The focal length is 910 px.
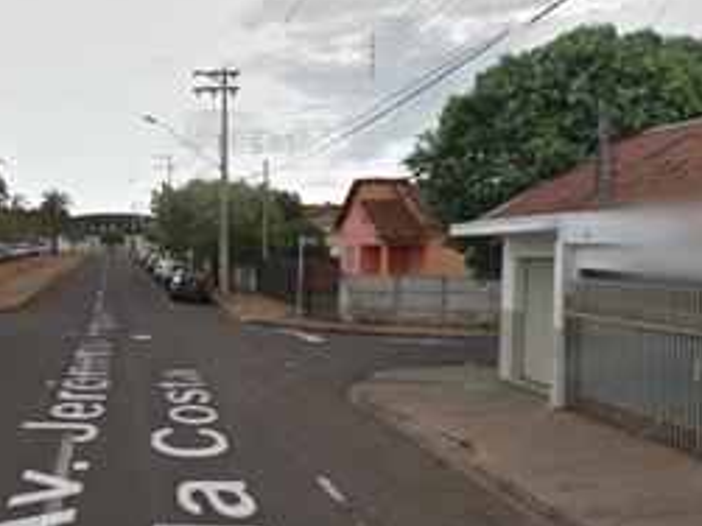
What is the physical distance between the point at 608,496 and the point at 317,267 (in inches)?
1121

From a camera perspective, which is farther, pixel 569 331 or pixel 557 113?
pixel 557 113

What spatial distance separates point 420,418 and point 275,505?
5775mm

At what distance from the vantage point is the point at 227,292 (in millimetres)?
43742

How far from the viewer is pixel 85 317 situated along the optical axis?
28.5 meters

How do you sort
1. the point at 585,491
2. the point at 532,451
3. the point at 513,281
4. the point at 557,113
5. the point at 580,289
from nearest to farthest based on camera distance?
the point at 585,491 → the point at 532,451 → the point at 580,289 → the point at 513,281 → the point at 557,113

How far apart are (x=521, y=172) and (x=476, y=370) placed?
5.05m

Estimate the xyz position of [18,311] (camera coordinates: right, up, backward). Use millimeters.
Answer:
(-11252, -1599, -29556)

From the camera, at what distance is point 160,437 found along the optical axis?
419 inches

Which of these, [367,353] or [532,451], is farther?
[367,353]

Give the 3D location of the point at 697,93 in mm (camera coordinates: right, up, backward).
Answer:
(7303, 3547, -21936)

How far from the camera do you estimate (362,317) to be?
30508 millimetres

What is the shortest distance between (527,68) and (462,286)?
31.8ft

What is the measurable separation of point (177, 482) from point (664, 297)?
659 centimetres

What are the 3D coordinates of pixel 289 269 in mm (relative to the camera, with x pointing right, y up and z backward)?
(-2548, -311, -37143)

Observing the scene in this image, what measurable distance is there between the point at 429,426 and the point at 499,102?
1148 cm

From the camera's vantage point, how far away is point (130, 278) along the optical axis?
6056cm

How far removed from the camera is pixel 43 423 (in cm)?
1113

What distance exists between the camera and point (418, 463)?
1068 cm

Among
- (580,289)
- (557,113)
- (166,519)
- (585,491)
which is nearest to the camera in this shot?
(166,519)

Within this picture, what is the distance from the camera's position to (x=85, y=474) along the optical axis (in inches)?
340

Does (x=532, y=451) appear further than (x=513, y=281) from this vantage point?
No

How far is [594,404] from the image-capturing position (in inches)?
542
